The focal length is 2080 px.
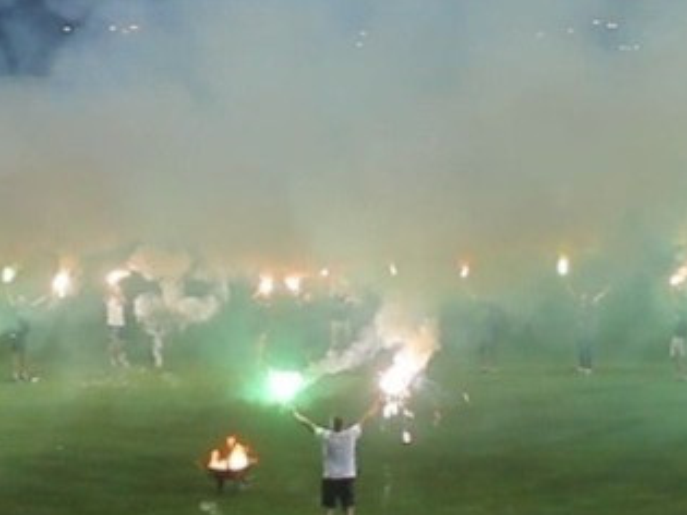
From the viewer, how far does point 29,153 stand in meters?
30.5

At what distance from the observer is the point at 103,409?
27028 mm

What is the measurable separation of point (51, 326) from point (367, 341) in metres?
8.52

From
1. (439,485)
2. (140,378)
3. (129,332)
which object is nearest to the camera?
(439,485)

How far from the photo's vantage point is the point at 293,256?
110 ft

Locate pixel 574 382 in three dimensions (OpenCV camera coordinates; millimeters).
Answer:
(3393, 1837, 30653)

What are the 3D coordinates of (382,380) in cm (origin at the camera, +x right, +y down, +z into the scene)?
(47, 147, 2489)

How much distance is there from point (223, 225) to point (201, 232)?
1.70 ft

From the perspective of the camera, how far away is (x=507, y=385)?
3037cm

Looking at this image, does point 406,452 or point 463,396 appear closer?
point 406,452

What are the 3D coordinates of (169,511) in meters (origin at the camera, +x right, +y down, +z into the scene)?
(-1.56, 2.27, 18.73)

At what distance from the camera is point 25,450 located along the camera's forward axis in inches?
900

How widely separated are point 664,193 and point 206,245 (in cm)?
751

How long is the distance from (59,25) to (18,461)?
9783mm

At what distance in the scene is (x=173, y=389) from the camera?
97.1ft

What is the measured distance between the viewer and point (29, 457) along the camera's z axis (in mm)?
22311

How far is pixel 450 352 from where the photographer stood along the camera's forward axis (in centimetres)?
3546

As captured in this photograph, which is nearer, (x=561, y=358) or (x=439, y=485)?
(x=439, y=485)

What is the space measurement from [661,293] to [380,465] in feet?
52.1

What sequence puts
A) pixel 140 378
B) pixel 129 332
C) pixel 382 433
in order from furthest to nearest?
pixel 129 332
pixel 140 378
pixel 382 433

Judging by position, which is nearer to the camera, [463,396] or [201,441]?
[201,441]

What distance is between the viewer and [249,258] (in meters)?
34.3

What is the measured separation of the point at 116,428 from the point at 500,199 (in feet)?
30.6
